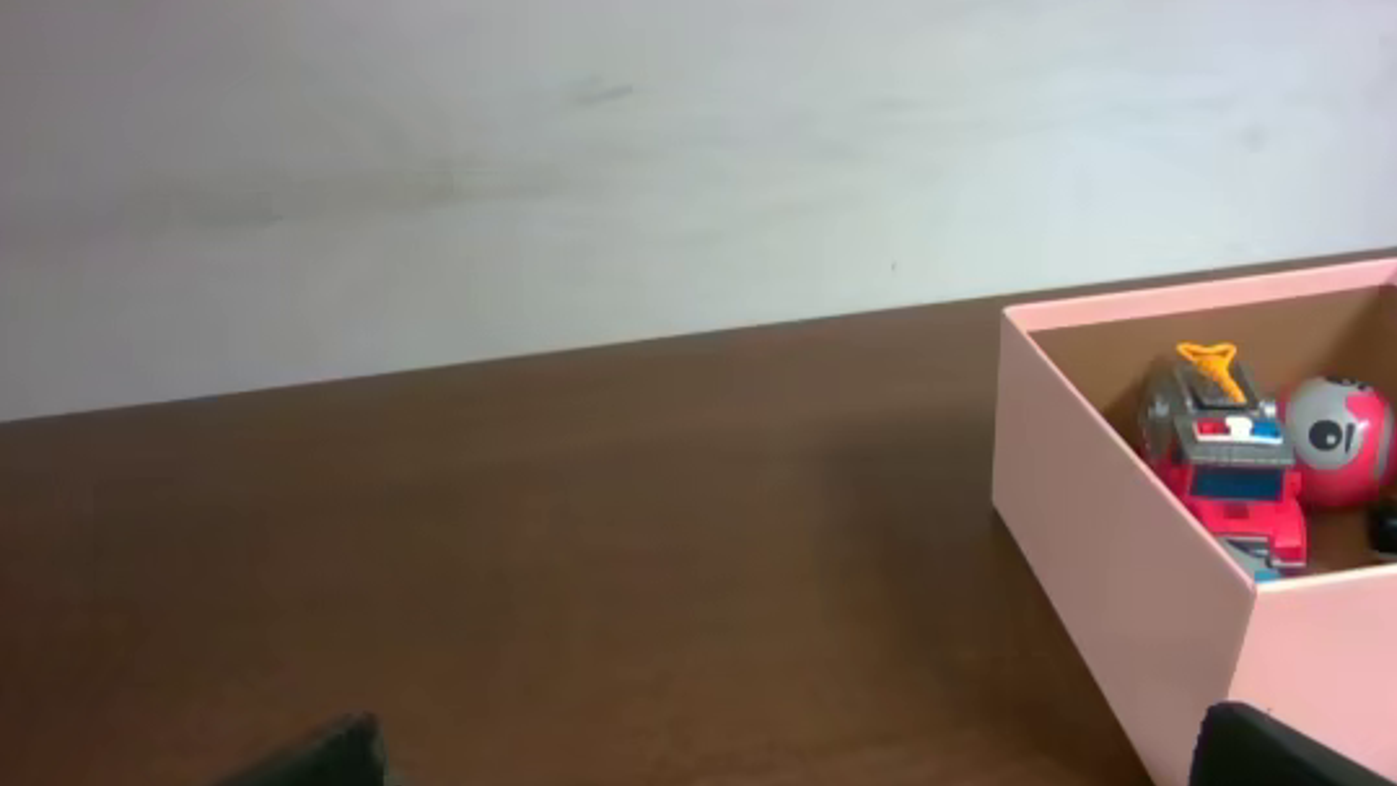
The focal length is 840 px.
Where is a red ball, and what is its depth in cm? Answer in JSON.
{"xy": [1336, 413], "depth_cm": 35.7}
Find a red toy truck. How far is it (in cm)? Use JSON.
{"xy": [1209, 426], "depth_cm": 32.8}
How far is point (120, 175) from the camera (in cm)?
52.3
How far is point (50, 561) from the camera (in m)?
0.440
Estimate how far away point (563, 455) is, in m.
0.491
